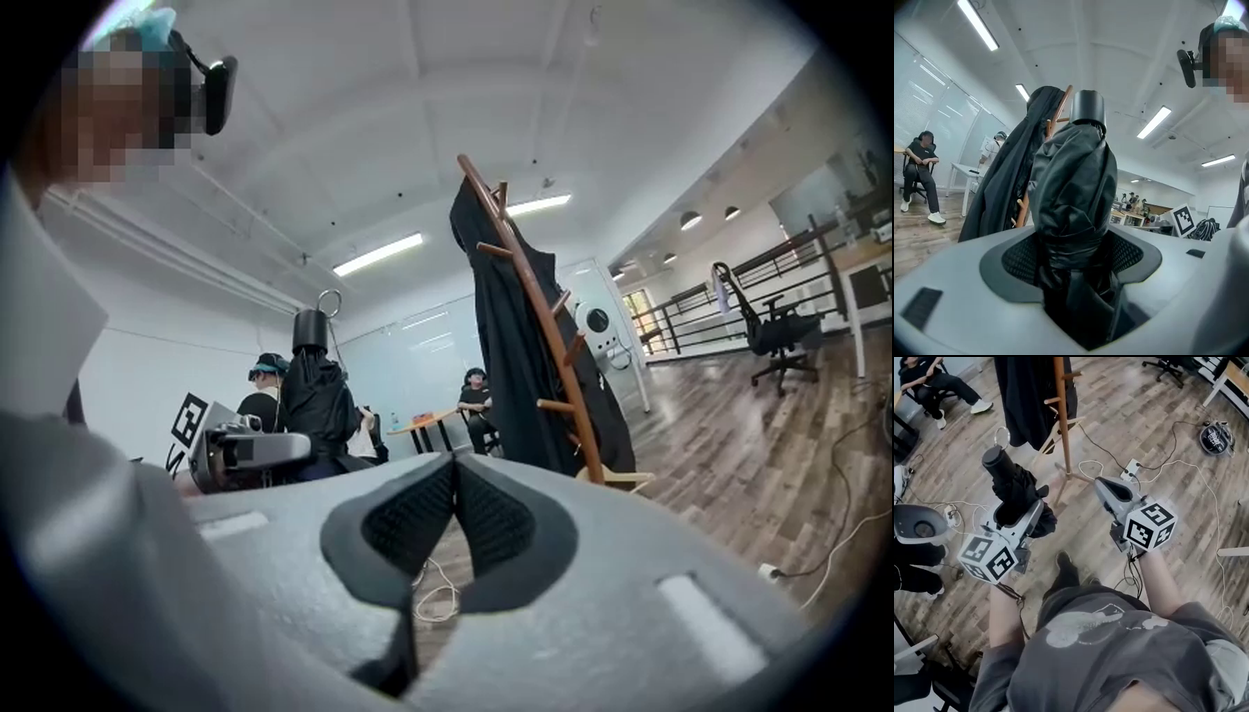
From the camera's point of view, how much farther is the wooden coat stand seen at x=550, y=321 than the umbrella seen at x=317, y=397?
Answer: Roughly 26cm
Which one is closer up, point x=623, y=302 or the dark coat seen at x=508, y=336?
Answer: The dark coat seen at x=508, y=336
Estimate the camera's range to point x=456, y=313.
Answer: Roughly 359cm
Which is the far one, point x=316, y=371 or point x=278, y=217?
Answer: Point x=278, y=217
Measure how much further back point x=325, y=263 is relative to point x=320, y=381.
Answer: Roughly 310cm
